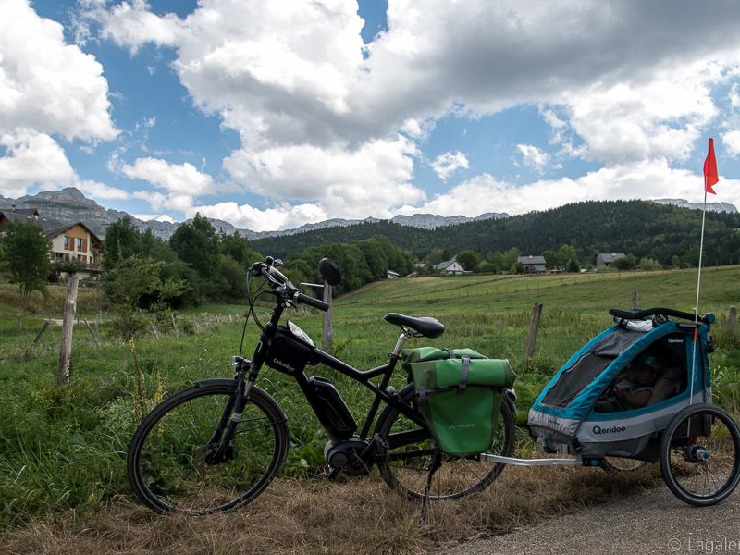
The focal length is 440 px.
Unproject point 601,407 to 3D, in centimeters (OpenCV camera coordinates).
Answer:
(161, 90, 300)

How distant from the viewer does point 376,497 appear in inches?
114

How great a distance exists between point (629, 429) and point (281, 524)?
7.63 ft

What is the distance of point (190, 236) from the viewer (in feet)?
214

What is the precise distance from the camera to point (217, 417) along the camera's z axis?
10.9ft

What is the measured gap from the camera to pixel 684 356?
3.05m

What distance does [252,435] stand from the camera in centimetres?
297

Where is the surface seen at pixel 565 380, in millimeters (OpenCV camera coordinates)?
(1471, 775, 3249)

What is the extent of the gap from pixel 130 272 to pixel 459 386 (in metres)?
14.0

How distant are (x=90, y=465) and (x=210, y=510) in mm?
1113

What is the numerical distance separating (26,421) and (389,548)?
3.39 m

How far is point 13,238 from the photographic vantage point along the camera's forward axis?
40.3 m

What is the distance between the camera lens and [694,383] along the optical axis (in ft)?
9.93

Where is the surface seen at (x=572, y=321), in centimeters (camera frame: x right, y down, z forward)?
(795, 173, 1698)

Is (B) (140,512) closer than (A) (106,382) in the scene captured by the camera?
Yes

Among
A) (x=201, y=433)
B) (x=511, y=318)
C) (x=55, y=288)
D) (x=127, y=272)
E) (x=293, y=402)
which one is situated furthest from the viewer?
(x=55, y=288)

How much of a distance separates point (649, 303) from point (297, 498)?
37534 mm

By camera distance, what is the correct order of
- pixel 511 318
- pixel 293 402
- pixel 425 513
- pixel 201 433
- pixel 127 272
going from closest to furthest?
pixel 425 513 < pixel 201 433 < pixel 293 402 < pixel 127 272 < pixel 511 318

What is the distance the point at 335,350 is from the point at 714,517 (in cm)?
486

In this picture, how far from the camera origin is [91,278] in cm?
5575

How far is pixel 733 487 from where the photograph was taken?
287 centimetres

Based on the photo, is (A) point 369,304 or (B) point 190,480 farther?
(A) point 369,304

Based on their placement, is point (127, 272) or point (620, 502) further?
point (127, 272)
